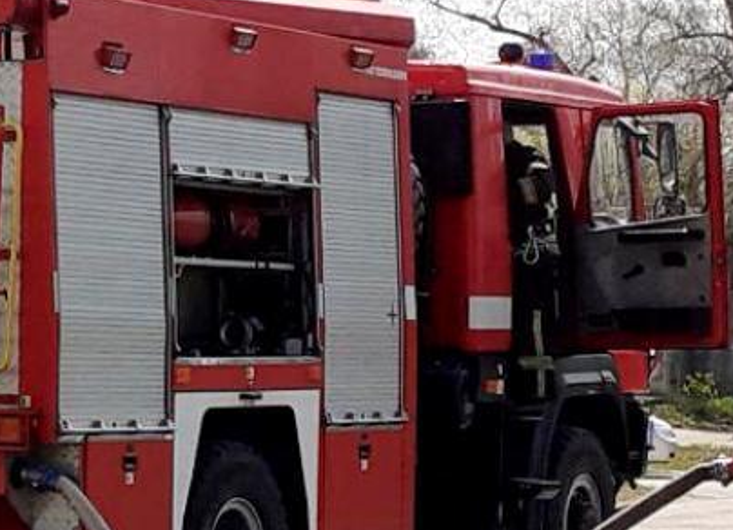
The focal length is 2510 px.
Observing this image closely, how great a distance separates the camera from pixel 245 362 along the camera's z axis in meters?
12.4

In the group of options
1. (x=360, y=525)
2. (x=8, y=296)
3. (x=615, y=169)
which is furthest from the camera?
(x=615, y=169)

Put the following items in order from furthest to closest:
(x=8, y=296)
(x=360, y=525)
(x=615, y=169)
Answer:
(x=615, y=169)
(x=360, y=525)
(x=8, y=296)

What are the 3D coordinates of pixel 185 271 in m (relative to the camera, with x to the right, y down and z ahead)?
(-0.89, 0.03, 12.35)

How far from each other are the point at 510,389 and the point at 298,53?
9.76ft

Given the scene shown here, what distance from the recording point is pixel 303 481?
12843 mm

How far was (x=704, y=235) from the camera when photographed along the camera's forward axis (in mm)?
15159

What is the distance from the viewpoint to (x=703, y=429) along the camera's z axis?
143 feet

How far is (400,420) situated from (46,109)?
11.0 feet

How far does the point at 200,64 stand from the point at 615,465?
508 centimetres

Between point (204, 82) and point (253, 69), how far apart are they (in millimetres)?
452

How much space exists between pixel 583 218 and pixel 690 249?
68 cm

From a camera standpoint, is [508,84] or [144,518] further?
[508,84]

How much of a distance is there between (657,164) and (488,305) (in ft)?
5.85

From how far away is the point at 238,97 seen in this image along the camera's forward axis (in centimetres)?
1244

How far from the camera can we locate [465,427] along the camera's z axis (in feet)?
47.3

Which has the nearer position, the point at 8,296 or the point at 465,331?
the point at 8,296

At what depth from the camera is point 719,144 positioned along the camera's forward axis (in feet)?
50.5

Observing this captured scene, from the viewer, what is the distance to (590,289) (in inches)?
604

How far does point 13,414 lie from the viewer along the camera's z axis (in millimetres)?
10989

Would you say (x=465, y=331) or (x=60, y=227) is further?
(x=465, y=331)

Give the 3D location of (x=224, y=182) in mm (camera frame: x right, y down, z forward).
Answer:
(-700, -406, 12341)

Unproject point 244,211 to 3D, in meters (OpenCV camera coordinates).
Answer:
(-0.62, -0.27, 12.70)
